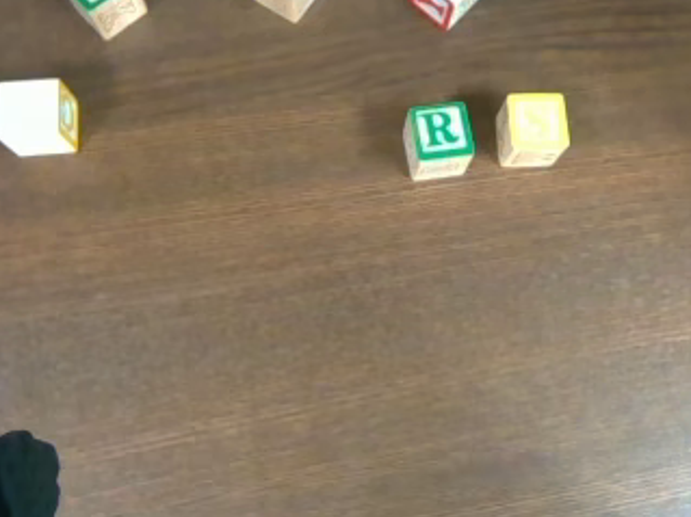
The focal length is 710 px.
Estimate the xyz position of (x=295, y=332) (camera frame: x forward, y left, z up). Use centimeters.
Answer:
(36.1, 2.4, -3.7)

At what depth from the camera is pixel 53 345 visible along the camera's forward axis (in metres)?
0.359

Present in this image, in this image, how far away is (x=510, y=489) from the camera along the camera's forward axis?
346 mm

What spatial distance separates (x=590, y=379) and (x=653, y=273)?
2.70 inches

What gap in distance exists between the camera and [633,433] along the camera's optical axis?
352 millimetres

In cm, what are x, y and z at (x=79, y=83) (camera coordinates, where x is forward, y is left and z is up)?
(38.9, 14.4, 9.6)

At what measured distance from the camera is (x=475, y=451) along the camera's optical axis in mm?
350

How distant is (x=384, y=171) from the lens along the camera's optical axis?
38.0 cm

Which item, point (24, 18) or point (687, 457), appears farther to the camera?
point (24, 18)

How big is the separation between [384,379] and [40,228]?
192 mm

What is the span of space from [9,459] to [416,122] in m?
0.294

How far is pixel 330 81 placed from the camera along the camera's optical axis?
391 mm

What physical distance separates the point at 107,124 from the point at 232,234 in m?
0.092

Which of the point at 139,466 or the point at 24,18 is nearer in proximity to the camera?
the point at 139,466

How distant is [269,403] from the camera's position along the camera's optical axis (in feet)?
1.161

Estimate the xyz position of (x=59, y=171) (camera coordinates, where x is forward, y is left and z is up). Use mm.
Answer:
(378, 148, 46)

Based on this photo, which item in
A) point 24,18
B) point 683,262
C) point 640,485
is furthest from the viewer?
point 24,18

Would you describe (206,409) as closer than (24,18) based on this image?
Yes

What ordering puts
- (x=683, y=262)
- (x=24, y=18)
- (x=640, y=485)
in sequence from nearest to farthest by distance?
1. (x=640, y=485)
2. (x=683, y=262)
3. (x=24, y=18)

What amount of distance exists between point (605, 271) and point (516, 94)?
107mm

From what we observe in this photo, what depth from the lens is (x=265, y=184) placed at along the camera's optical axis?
0.378 metres

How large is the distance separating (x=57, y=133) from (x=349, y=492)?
0.740 feet

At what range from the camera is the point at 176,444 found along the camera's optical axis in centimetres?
34.9
